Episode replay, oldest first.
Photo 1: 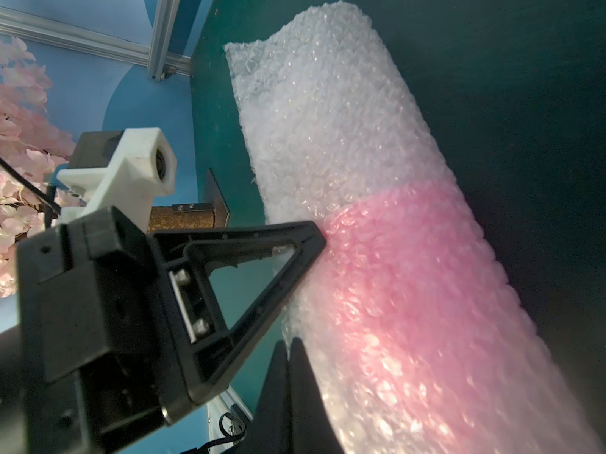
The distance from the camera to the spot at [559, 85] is 125 mm.
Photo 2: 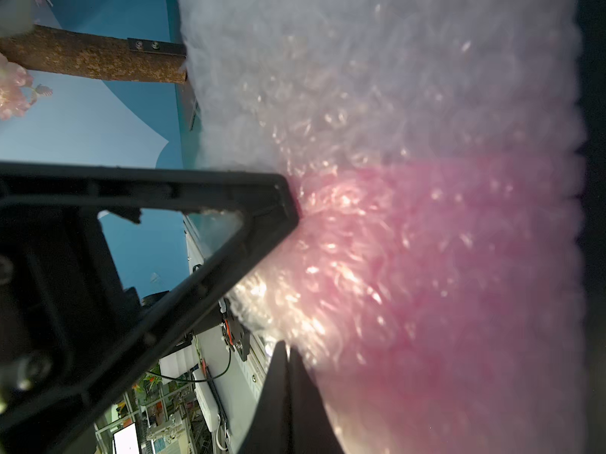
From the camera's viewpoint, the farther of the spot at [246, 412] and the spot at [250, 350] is the spot at [246, 412].
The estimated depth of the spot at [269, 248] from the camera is 81 mm.
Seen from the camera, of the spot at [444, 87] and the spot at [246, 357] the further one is the spot at [246, 357].
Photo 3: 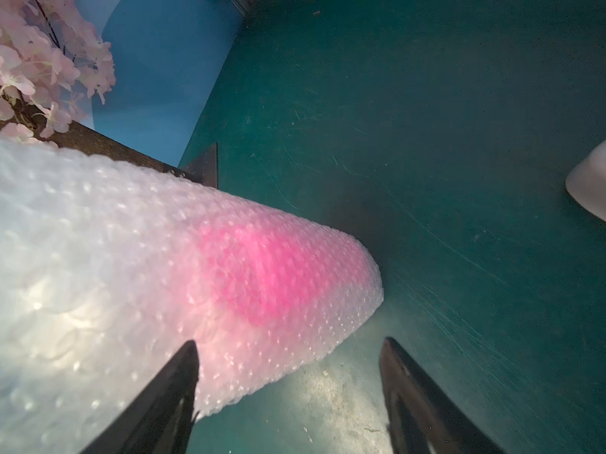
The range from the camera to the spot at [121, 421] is 62 mm.
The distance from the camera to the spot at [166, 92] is 516 mm.
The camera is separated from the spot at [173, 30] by 480 mm.
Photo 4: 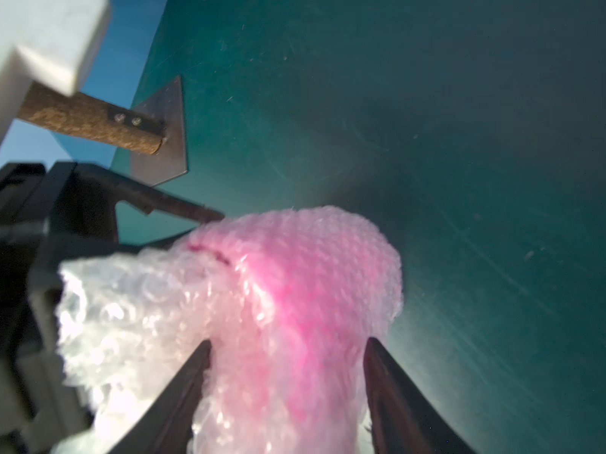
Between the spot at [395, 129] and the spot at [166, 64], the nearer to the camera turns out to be the spot at [395, 129].
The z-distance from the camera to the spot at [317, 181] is 257 mm.
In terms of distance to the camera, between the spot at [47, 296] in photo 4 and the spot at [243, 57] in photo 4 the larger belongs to the spot at [243, 57] in photo 4.
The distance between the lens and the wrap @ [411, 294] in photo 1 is 103 mm.
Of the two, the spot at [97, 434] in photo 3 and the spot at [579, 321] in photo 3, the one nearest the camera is the spot at [97, 434] in photo 3.
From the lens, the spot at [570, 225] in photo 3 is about 209 mm away.
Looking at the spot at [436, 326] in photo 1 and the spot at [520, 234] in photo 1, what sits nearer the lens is the spot at [436, 326] in photo 1.
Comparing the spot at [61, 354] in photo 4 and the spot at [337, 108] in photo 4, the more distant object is the spot at [337, 108] in photo 4.
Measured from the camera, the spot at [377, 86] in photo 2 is 60 mm away.
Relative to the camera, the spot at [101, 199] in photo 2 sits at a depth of 62 mm.
